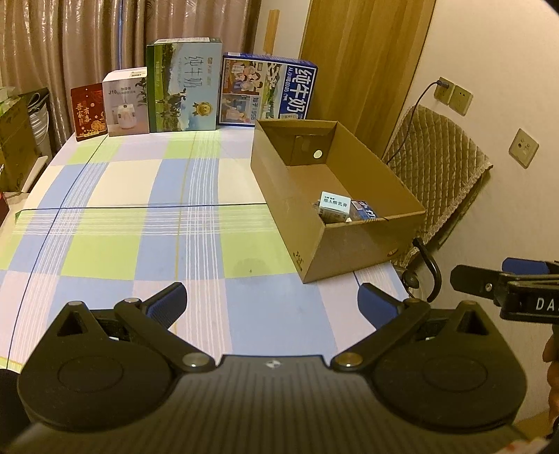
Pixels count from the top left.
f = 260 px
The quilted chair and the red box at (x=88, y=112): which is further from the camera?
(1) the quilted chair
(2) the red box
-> 1
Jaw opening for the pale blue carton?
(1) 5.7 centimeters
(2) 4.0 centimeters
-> 2
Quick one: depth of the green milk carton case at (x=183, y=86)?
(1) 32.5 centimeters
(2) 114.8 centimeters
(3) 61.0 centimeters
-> 3
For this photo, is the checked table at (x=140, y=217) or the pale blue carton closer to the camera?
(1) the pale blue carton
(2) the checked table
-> 1
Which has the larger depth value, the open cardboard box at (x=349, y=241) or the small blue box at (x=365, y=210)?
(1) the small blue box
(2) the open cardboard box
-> 1
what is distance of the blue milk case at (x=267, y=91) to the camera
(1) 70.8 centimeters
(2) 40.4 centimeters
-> 1
